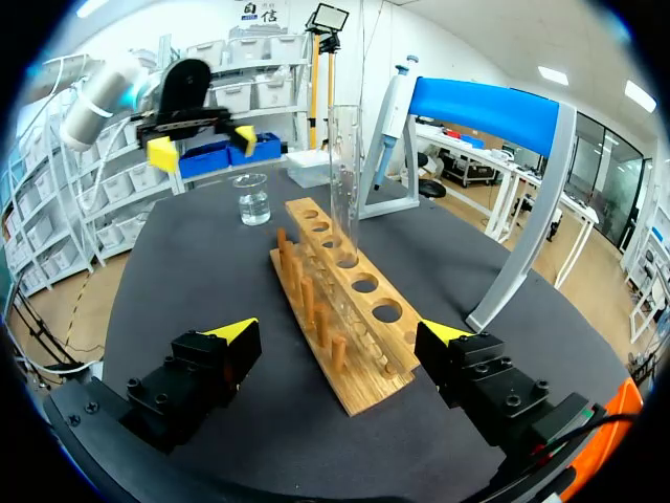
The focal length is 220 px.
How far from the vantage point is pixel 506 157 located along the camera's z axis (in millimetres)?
1243

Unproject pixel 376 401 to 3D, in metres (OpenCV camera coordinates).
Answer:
(0.031, 0.132, 0.150)

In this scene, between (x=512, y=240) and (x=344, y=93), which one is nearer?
(x=512, y=240)

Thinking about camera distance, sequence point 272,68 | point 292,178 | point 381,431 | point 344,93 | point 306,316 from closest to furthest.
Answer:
point 381,431, point 306,316, point 292,178, point 272,68, point 344,93

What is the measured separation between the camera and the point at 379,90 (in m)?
2.193

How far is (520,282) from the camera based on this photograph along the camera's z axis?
25.7 cm

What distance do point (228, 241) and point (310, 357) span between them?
0.255m

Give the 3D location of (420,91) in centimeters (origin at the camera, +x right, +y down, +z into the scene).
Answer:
(12.1, -22.8, 25.6)

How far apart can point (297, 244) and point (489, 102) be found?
327 mm

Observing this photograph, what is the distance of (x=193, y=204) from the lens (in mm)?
482

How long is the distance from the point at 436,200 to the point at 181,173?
101.11 inches

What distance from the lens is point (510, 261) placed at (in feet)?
0.586

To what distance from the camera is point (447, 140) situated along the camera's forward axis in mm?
1600

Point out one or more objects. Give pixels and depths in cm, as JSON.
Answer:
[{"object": "test tube", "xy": [344, 157], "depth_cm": 13.1}]

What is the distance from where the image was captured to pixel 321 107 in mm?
2007

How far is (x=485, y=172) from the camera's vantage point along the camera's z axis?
2837mm

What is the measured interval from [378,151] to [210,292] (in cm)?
33.9

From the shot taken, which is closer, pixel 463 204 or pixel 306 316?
pixel 306 316
